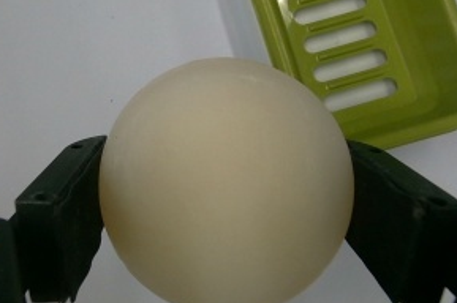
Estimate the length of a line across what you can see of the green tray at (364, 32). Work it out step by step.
Real span ≈ 9.3 cm
Opposite edges: (272, 62), (455, 1)
Span in the image = √((455 - 272)² + (62 - 1)²) = 193 px
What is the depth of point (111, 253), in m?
0.193
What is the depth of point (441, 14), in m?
0.168
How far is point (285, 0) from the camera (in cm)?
19.7
